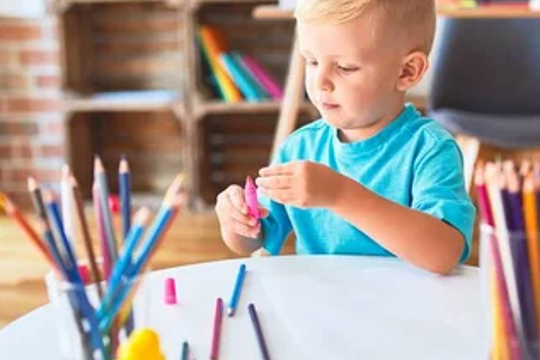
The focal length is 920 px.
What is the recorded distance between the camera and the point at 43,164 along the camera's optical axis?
3715 millimetres

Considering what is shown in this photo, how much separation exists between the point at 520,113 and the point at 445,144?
172 centimetres

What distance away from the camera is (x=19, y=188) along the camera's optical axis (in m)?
3.73

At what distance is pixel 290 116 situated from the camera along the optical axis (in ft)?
8.01

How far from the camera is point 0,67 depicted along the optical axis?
365 centimetres

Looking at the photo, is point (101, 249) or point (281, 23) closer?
point (101, 249)

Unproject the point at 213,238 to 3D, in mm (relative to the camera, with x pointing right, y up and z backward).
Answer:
(-186, -193, -3066)

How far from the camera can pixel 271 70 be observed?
361 cm

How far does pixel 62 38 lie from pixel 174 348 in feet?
9.33

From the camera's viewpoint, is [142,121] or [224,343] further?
[142,121]

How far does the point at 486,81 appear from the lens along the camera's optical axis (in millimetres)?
2711

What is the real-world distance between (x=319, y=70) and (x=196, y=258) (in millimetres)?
1874

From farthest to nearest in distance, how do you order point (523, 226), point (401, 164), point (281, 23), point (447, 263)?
1. point (281, 23)
2. point (401, 164)
3. point (447, 263)
4. point (523, 226)

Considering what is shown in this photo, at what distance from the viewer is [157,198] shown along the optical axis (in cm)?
356

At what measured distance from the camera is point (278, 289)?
0.90 m

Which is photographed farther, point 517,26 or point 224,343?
point 517,26

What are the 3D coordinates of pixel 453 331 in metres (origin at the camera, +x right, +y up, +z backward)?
(0.16, -0.13, -0.77)

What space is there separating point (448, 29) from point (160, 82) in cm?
138

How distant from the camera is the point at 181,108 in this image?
339 cm

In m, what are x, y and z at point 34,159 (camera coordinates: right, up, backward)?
(-0.93, 0.08, -3.71)

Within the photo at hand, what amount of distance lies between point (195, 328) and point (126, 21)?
9.90 ft

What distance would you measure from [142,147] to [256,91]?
0.66 metres

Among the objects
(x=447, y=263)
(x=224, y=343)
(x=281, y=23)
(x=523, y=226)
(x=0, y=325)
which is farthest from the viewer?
(x=281, y=23)
